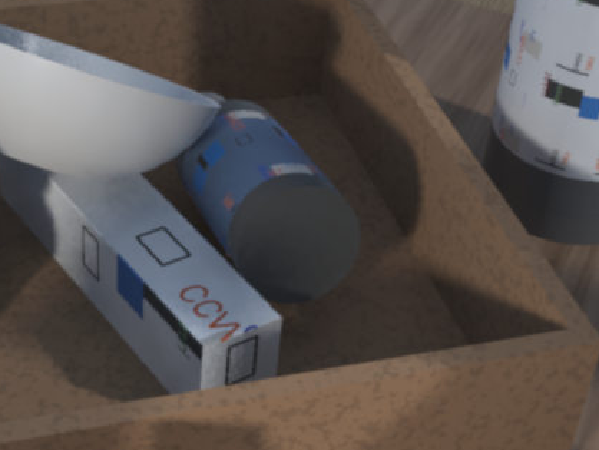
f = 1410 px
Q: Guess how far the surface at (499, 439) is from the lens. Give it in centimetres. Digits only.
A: 56.3
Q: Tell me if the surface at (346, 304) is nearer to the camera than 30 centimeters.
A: No.
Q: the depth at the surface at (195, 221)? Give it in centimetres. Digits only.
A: 69.8
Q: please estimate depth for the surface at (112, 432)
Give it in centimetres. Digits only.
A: 49.1
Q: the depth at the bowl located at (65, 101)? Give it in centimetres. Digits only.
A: 55.9
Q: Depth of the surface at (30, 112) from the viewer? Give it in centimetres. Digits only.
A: 56.3
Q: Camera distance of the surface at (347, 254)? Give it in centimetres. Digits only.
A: 60.8
